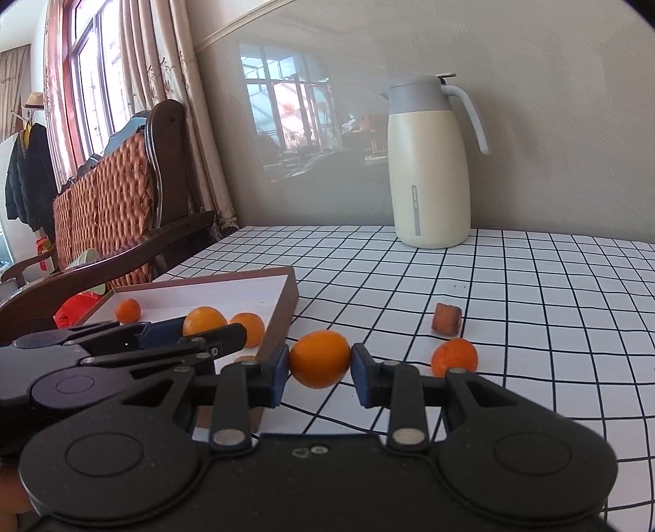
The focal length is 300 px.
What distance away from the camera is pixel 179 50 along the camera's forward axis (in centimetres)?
59.5

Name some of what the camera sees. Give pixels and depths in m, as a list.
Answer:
- checked table (532, 327): 0.253 m

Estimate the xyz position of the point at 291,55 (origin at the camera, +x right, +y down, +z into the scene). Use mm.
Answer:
(-63, -487, 537)

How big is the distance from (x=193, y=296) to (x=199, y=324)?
0.25 meters

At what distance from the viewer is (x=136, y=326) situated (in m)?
0.18

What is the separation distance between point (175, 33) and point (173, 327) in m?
0.87

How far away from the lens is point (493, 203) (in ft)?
1.60

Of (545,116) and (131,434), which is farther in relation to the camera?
(545,116)

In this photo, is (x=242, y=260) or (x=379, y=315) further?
(x=242, y=260)

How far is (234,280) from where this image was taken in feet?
1.30

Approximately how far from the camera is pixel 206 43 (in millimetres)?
604

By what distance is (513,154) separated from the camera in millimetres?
429

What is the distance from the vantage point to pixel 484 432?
53 mm

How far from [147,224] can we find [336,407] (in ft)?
2.29

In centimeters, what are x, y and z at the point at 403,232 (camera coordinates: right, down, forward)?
(13.4, -7.3, 47.6)

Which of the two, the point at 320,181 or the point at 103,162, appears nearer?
the point at 320,181

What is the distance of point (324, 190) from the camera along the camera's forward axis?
2.176ft

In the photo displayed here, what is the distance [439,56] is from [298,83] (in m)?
0.30
